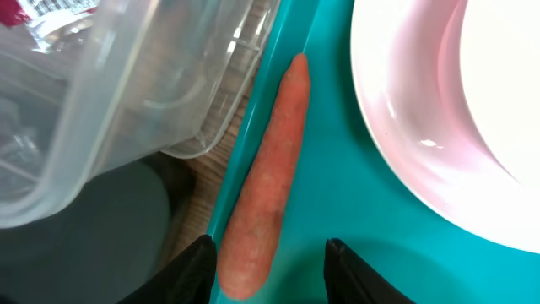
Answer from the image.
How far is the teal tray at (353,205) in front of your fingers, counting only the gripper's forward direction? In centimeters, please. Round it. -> 5 centimeters
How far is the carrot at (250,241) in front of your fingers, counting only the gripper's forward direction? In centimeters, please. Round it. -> 3 centimeters
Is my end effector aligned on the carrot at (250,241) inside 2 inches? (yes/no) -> Yes
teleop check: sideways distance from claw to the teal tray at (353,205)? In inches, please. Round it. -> 2 inches to the right
